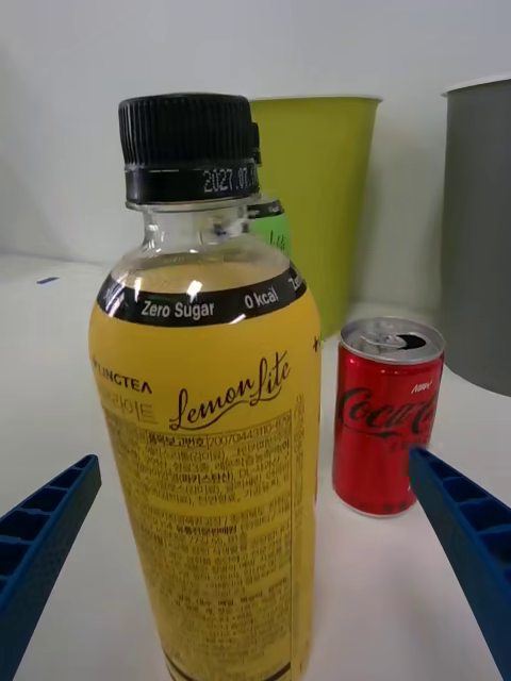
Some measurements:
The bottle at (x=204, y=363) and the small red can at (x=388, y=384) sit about 13 centimetres from each other.
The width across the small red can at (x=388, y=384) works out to 5 centimetres.
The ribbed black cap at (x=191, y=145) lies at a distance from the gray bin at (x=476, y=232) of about 29 centimetres.
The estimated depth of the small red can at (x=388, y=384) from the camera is 20 centimetres.
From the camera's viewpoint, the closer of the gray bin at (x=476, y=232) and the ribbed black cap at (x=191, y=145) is the ribbed black cap.
